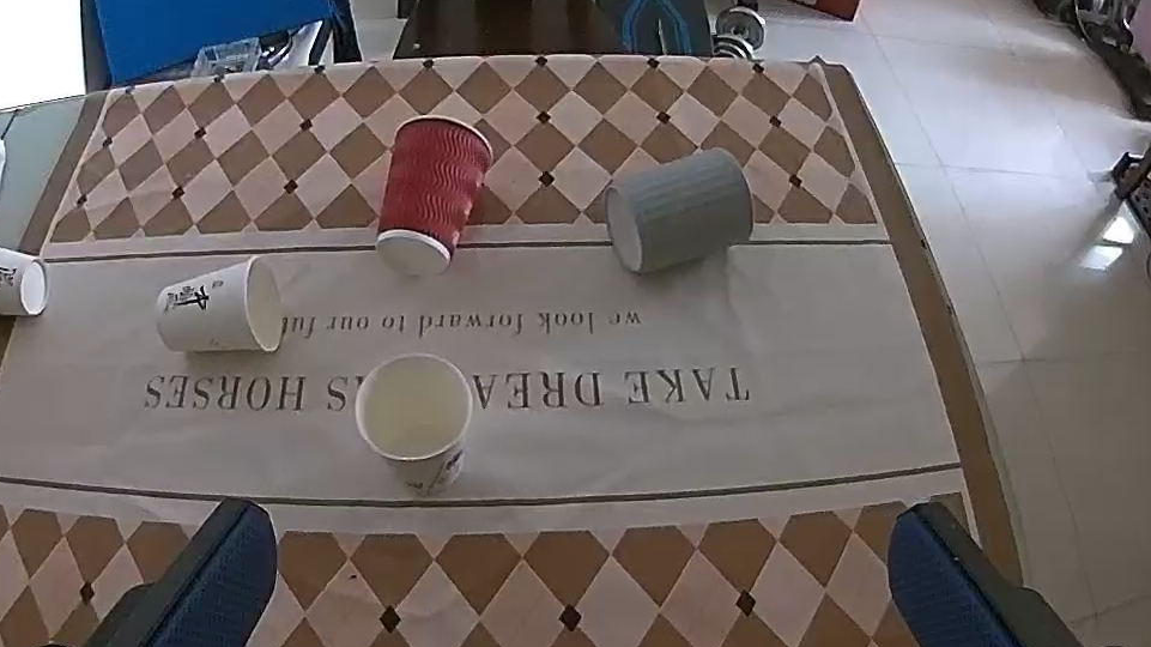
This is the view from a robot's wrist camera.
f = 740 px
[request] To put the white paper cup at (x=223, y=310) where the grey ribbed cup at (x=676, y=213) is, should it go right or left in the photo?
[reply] right
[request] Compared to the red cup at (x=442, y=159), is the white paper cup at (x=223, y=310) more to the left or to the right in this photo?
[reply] left
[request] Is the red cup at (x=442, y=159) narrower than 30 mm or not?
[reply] no
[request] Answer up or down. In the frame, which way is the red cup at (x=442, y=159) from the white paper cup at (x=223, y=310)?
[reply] up
